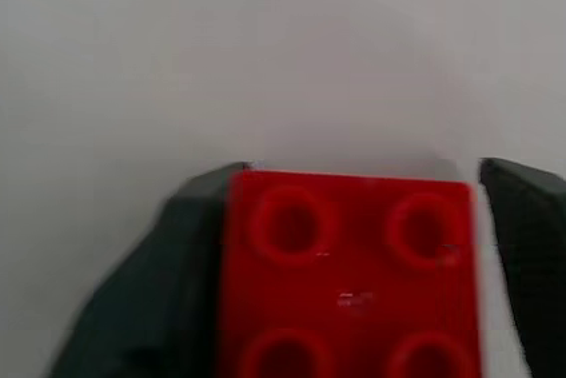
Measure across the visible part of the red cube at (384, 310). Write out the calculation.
Actual size: about 3.5 cm
Edge pixels: (221, 308), (477, 312)
Apparent size = sqrt((477 - 221)^2 + (312 - 308)^2) = 256 px
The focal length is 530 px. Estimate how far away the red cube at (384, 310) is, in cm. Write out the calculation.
Distance from the camera = focal length * actual size / apparent size = 530 * 3.5 / 256 = 7.2 cm
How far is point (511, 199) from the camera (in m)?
0.086
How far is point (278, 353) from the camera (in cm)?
6.6
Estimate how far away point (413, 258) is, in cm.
7.3
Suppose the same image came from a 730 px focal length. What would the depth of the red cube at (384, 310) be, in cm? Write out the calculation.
Distance from the camera = focal length * actual size / apparent size = 730 * 3.5 / 256 = 10.0 cm
